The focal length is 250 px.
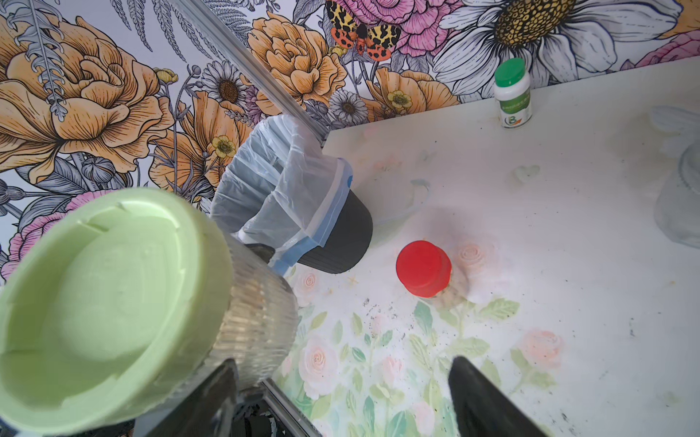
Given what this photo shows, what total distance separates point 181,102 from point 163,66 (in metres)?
0.074

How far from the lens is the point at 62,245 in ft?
0.316

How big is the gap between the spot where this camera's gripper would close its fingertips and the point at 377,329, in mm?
403

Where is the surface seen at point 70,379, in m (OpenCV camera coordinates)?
(-0.090, 0.046, 0.080)

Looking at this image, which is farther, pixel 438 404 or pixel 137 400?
pixel 438 404

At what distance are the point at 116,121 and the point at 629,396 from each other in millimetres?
920

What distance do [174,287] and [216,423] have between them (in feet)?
0.142

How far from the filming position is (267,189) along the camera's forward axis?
21.81 inches

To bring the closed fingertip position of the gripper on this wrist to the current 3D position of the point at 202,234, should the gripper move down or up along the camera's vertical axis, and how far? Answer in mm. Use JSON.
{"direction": "up", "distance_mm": 49}

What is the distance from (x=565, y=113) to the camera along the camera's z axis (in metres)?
0.411

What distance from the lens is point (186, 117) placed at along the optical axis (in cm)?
60.5

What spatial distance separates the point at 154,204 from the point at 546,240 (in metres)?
0.461

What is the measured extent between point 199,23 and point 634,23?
0.822 meters

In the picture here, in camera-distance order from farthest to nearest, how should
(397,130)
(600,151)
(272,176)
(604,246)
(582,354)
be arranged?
(397,130) → (272,176) → (600,151) → (604,246) → (582,354)

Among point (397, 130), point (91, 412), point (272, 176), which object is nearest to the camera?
point (91, 412)

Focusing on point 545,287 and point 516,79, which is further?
point 516,79

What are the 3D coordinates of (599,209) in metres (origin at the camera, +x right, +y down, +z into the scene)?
(0.356, -0.025, 0.340)

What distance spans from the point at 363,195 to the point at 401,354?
350 mm

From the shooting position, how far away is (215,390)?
0.076 meters

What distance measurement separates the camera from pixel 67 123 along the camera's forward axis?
1.554ft

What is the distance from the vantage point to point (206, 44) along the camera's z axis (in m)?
0.617

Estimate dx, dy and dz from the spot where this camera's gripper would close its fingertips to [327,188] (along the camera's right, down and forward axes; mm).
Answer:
(-26, -109, 291)

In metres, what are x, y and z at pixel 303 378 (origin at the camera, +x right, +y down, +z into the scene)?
(-0.087, 0.304, 0.531)

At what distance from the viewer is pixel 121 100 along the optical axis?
523mm

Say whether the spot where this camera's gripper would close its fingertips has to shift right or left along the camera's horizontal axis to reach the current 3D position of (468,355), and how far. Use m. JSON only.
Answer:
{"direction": "right", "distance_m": 0.187}

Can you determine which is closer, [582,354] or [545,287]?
[582,354]

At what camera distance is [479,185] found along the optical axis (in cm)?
45.5
